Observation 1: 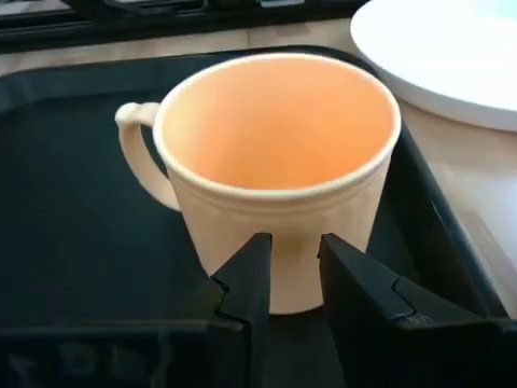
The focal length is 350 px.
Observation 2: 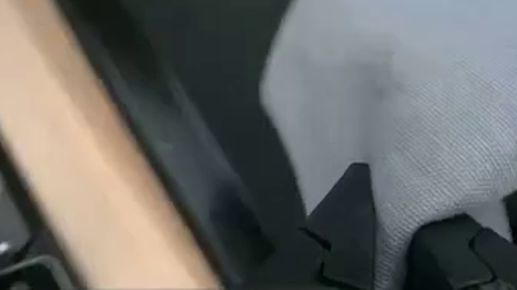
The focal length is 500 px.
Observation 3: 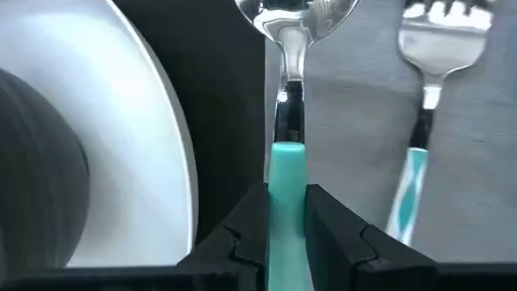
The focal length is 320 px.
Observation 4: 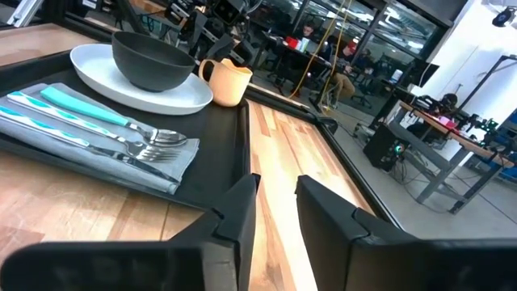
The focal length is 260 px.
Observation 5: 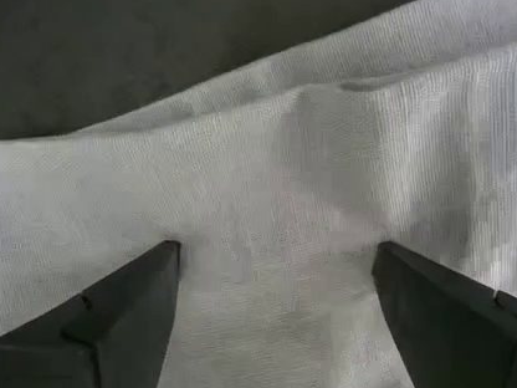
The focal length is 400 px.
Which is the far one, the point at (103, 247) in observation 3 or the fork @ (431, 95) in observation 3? point at (103, 247) in observation 3
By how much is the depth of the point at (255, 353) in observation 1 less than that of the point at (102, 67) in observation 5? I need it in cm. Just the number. 3.5
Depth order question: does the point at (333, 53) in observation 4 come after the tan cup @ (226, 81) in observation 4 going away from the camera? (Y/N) Y.
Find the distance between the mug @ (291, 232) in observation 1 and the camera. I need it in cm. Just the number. 11.5
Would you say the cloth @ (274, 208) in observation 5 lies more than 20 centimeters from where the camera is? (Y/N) N.
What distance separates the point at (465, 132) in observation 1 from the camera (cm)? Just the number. 25.1
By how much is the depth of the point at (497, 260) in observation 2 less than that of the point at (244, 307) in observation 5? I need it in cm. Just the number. 5.2
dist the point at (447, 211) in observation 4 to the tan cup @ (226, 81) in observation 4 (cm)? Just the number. 354.0
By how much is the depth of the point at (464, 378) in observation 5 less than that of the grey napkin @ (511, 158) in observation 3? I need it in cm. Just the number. 4.7
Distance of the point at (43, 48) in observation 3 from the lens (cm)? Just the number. 19.3
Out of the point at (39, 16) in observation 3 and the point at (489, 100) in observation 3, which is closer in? point at (489, 100) in observation 3
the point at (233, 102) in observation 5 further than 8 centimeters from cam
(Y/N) Y.
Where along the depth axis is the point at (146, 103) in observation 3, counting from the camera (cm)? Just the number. 17.1
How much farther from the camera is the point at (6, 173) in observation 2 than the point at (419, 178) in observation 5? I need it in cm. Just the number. 22.7
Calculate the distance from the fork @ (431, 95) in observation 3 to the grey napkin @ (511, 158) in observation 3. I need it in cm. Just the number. 3.8
